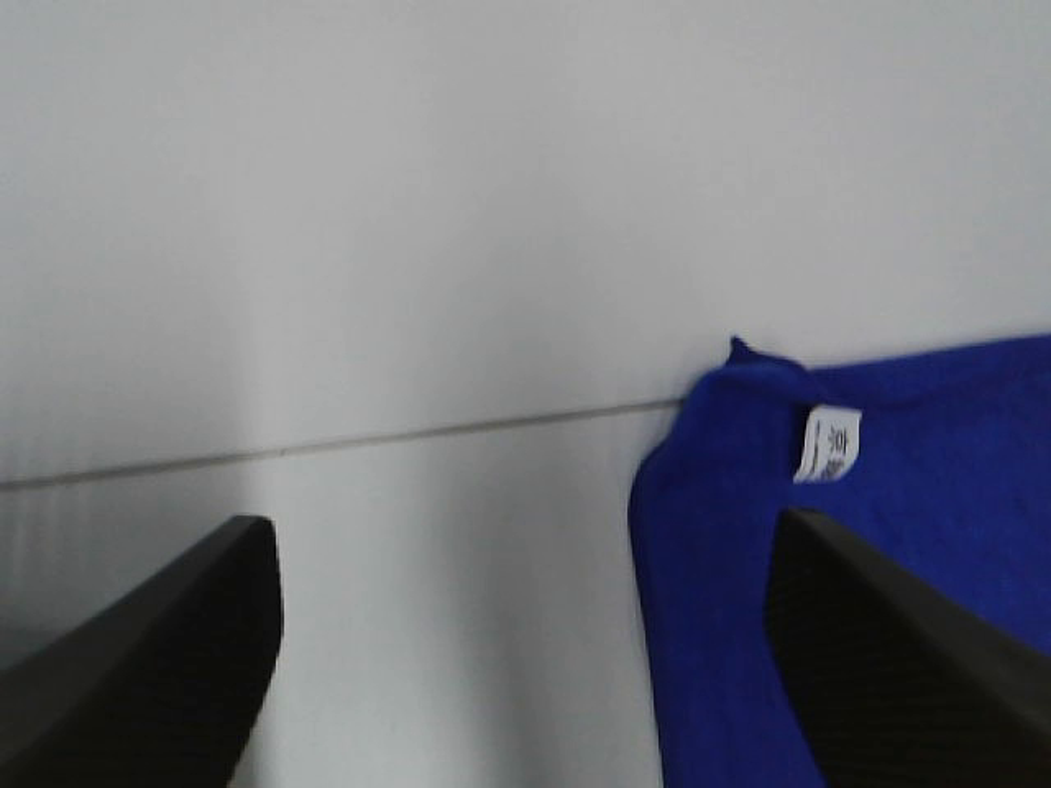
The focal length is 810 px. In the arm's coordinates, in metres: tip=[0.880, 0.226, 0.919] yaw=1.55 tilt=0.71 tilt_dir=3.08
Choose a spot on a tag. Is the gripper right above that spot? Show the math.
Tag: at (833, 427)
Going straight down, the gripper lands at: (490, 621)
Gap right in the picture ≈ 0.134 m
Gap up in the picture ≈ 0.076 m
Picture right, in the arm's axes = (cos(yaw), sin(yaw)) = (cos(1.55), sin(1.55)) = (0.021, 1.000)
Picture up, in the arm's axes = (-sin(yaw), cos(yaw)) = (-1.000, 0.021)
Move = gap right × picture right + gap up × picture up = 0.134 × (0.021, 1.000) + 0.076 × (-1.000, 0.021) = (-0.073, 0.136) m
New position = tip + move = (0.880, 0.226) + (-0.073, 0.136) = (0.807, 0.362) m
Distance to move = √((-0.073)² + 0.136²) = 0.154 m
Lined up (within 0.02 m)? 0.154 ≥ 0.02, so no
